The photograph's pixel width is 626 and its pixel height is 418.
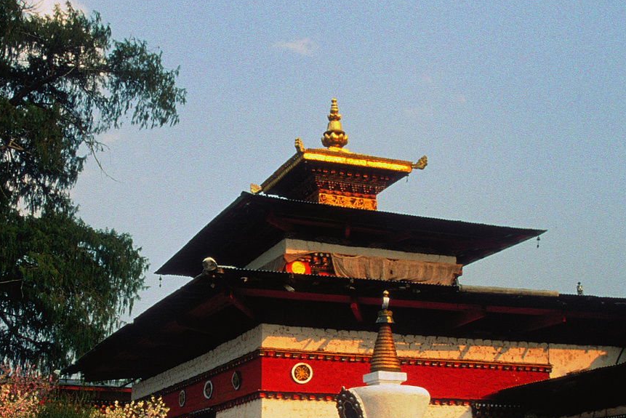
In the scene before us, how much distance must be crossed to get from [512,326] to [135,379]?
31.5 ft

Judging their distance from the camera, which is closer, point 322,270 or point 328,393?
point 328,393

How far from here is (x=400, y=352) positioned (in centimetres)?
1410

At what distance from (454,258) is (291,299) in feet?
16.8

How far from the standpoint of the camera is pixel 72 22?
24.8m

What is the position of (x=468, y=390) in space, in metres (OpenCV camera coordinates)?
(2.50, 2.95, 14.54)

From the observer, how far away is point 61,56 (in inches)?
981

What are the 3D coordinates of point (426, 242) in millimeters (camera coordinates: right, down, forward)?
(2132, 651, 17205)

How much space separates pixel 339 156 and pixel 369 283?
508 centimetres

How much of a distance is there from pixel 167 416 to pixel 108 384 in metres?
11.8

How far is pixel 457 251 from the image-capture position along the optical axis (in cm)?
1750

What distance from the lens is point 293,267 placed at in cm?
1589

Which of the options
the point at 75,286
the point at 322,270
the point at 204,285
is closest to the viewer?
the point at 204,285

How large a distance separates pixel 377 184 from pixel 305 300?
518 cm

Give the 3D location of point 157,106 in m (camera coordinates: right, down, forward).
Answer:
(-4.60, -3.03, 26.10)

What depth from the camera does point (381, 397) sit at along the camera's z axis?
1115 centimetres

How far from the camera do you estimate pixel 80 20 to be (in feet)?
82.0

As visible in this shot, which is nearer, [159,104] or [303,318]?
[303,318]

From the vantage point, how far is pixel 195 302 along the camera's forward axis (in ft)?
46.5

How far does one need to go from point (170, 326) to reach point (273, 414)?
3020mm

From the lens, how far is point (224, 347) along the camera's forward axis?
49.4 ft

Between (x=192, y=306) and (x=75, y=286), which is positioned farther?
(x=75, y=286)

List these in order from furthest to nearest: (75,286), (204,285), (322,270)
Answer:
(75,286) → (322,270) → (204,285)
